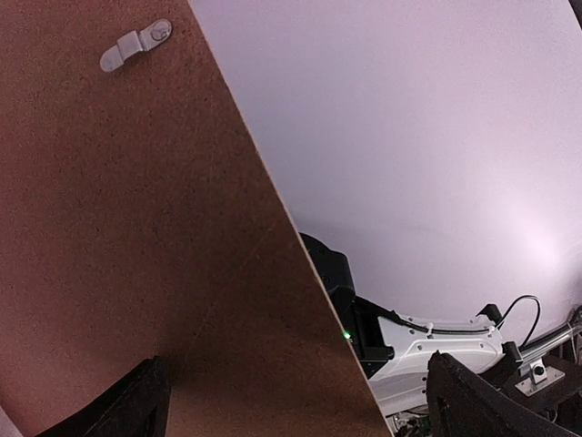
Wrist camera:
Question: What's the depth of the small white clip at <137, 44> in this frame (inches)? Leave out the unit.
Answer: 3.0

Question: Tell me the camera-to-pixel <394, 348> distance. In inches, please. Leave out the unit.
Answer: 10.3

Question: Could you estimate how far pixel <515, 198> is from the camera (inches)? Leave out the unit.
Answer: 19.7

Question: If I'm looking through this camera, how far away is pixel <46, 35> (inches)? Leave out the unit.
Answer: 3.0

